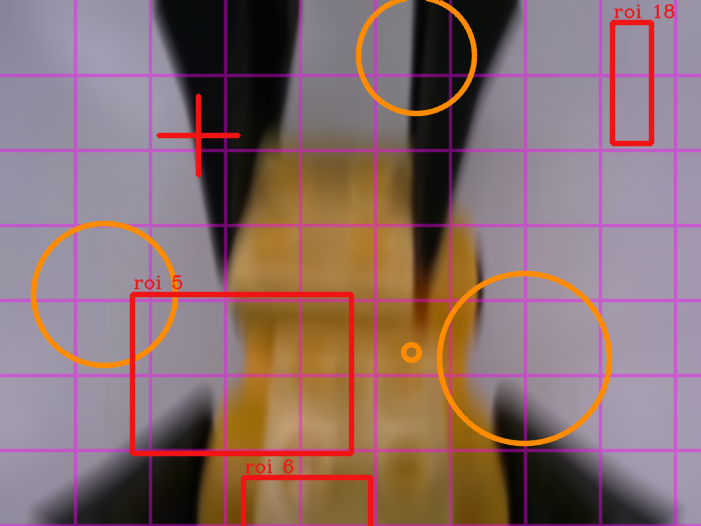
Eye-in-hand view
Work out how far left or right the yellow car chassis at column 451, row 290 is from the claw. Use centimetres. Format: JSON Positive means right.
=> {"right_cm": 2.2}
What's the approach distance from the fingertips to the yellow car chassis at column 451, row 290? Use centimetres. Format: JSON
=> {"answer_cm": 1.6}
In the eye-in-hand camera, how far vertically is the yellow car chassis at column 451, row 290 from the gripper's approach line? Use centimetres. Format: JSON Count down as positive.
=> {"down_cm": -2.5}
